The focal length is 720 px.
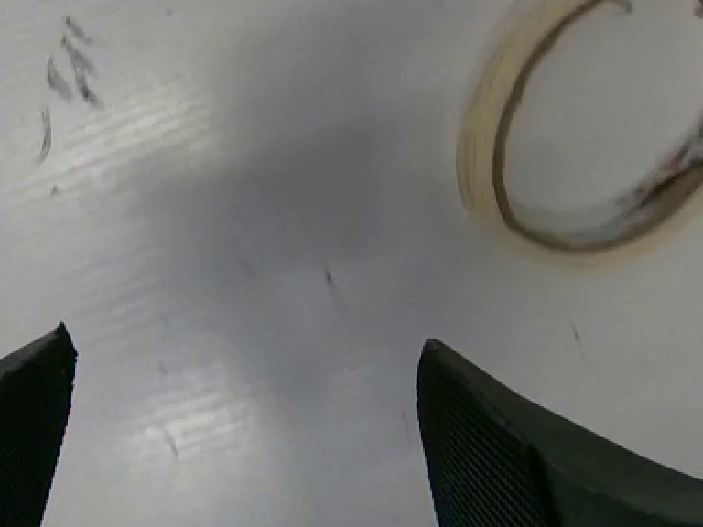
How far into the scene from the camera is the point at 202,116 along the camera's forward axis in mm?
215

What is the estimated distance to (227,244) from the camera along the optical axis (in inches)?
8.86

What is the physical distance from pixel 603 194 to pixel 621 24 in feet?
0.171

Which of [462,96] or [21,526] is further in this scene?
[462,96]

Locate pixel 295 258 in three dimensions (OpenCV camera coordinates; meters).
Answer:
(-0.018, -0.001, 0.229)

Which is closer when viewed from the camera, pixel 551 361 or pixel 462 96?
pixel 462 96

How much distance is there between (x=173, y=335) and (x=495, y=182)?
0.368ft

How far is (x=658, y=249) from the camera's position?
0.806ft

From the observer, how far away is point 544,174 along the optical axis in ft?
0.770

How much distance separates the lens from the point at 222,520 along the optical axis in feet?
0.805

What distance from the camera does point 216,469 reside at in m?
0.241

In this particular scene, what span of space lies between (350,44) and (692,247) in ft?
0.429

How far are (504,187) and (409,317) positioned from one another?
0.051m

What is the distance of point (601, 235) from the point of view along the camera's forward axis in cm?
23.8

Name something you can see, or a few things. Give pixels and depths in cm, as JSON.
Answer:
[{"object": "tape roll", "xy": [478, 147], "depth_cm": 21.5}]

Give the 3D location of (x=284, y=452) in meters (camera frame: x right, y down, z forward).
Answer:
(-0.023, 0.064, 0.243)

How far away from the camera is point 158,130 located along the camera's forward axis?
0.704 feet

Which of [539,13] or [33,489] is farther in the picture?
[539,13]
